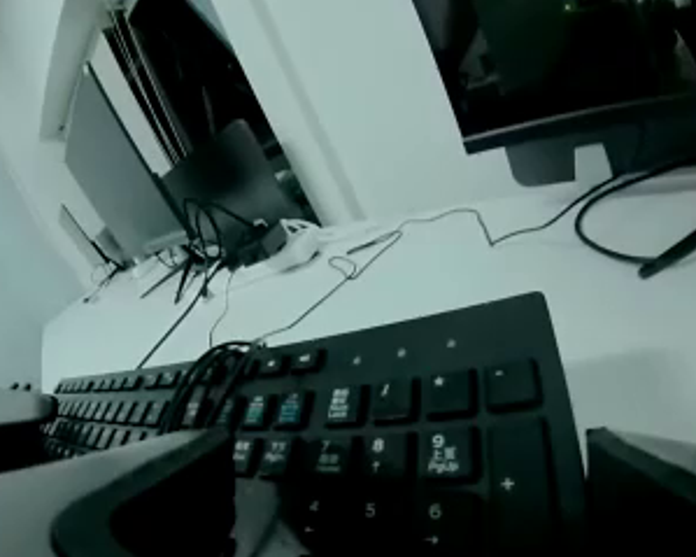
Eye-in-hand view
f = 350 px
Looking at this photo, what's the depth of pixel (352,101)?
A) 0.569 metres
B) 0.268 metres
A
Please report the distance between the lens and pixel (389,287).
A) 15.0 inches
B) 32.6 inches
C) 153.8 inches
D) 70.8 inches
A
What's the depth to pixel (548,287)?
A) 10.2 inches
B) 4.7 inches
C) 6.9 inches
A
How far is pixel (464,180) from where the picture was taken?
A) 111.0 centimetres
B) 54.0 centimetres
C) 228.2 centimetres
B
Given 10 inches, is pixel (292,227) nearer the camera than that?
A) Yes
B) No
B
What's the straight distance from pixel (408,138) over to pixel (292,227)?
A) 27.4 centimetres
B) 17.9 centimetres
A
